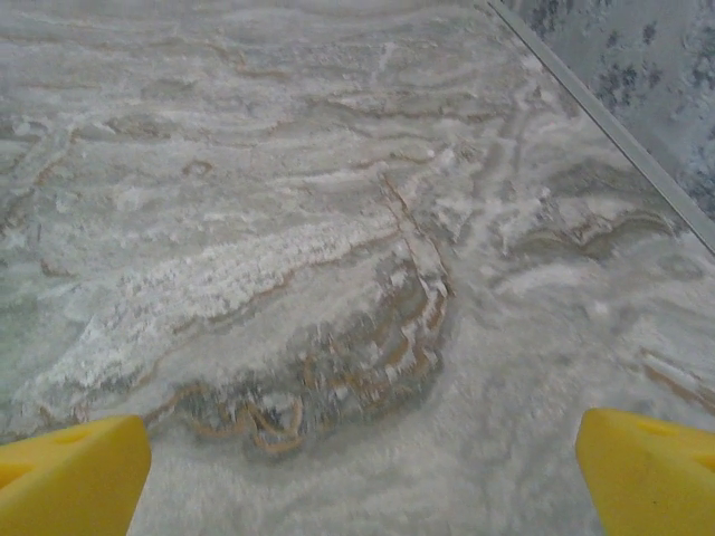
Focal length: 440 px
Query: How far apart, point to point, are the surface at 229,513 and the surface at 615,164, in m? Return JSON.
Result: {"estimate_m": 0.250}
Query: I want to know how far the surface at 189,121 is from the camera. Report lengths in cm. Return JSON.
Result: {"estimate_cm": 24.7}
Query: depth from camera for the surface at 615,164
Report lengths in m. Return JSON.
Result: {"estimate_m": 0.241}
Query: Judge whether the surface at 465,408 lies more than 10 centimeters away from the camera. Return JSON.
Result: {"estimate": true}
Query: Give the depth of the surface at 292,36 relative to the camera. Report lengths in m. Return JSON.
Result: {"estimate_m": 0.306}
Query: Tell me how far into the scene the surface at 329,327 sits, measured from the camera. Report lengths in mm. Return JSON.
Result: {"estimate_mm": 176}
